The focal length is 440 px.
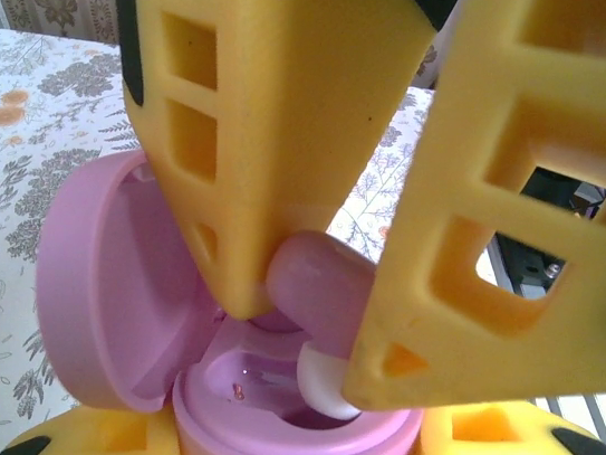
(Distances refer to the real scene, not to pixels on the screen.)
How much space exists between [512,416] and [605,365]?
4.0 cm

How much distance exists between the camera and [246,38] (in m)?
0.05

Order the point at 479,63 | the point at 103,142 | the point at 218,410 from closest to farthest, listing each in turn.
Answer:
the point at 479,63, the point at 218,410, the point at 103,142

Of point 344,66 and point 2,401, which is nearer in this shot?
point 344,66

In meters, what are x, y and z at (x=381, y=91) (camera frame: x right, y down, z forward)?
(0.013, -0.023, 0.074)

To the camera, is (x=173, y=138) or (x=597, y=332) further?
(x=173, y=138)

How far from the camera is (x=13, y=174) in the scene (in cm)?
41.7

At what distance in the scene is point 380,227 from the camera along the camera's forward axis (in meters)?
0.42

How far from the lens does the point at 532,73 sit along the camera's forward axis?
31 mm

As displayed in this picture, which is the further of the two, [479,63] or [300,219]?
[300,219]

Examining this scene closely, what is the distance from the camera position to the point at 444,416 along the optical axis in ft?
0.23

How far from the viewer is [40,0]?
66.2 centimetres

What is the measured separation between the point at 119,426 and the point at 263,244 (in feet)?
0.13

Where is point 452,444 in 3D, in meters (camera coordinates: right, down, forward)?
(0.021, 0.031, 0.062)

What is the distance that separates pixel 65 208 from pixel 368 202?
409 mm

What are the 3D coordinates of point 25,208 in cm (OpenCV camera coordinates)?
(-25.5, -1.7, 38.8)

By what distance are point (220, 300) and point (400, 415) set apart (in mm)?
31

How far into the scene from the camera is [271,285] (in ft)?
0.21

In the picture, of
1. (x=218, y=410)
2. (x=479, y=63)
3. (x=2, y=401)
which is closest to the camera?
(x=479, y=63)

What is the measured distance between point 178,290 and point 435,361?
52mm

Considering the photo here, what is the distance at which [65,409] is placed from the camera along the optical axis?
273 millimetres

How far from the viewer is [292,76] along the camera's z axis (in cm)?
5.4

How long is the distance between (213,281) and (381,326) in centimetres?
2.9
